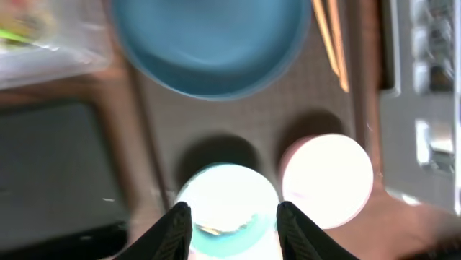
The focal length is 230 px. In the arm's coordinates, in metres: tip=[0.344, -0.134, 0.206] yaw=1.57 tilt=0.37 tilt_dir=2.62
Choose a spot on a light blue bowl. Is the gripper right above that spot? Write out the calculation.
Light blue bowl: at (227, 198)
Where the gripper would land: (199, 134)
Offset right in the image ≈ 0.034 m
Offset up in the image ≈ -0.084 m
Image right, in the arm's axes = (cos(yaw), sin(yaw)) = (cos(1.57), sin(1.57)) = (0.001, 1.000)
Image up, in the arm's axes = (-sin(yaw), cos(yaw)) = (-1.000, 0.001)
Move = offset right × image right + offset up × image up = 0.034 × (0.001, 1.000) + (-0.084) × (-1.000, 0.001) = (0.084, 0.034) m
New position = tip + move = (0.344, -0.134) + (0.084, 0.034) = (0.428, -0.100) m
Distance to move = √(0.084² + 0.034²) = 0.091 m
Lined up (within 0.02 m)? 0.091 ≥ 0.02, so no
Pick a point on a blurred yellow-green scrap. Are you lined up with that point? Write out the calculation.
Blurred yellow-green scrap: at (21, 32)
Where the gripper would land: (199, 134)
Offset right in the image ≈ -0.149 m
Offset up in the image ≈ 0.098 m
Image right, in the arm's axes = (cos(yaw), sin(yaw)) = (cos(1.57), sin(1.57)) = (0.001, 1.000)
Image up, in the arm's axes = (-sin(yaw), cos(yaw)) = (-1.000, 0.001)
Move = offset right × image right + offset up × image up = -0.149 × (0.001, 1.000) + 0.098 × (-1.000, 0.001) = (-0.098, -0.149) m
New position = tip + move = (0.344, -0.134) + (-0.098, -0.149) = (0.246, -0.283) m
Distance to move = √((-0.098)² + (-0.149)²) = 0.178 m
Lined up (within 0.02 m)? 0.178 ≥ 0.02, so no
